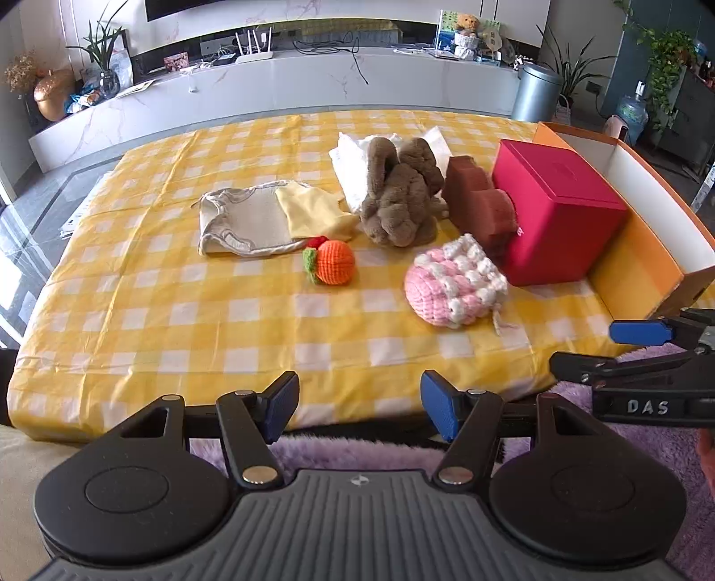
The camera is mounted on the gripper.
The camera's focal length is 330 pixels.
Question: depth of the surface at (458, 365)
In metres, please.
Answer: Around 0.282 metres.

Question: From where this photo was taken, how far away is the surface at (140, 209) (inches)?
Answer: That's 16.0 inches.

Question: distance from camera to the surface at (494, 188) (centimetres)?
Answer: 33.2 centimetres, roughly.

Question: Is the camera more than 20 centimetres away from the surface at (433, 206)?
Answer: Yes

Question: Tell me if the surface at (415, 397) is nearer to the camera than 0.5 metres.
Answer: Yes

